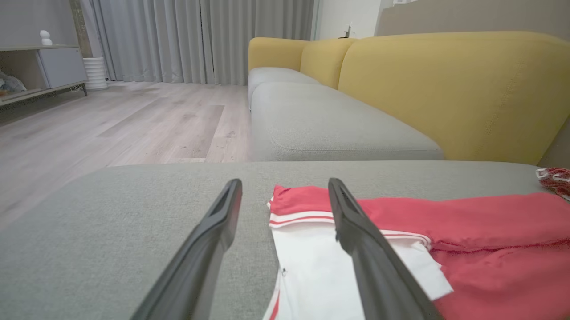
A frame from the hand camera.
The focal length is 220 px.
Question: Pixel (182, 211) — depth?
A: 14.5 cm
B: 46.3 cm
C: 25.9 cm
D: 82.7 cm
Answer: C

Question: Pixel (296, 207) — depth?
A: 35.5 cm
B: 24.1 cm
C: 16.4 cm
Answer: B

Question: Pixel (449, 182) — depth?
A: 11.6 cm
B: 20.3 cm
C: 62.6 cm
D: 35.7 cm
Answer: D

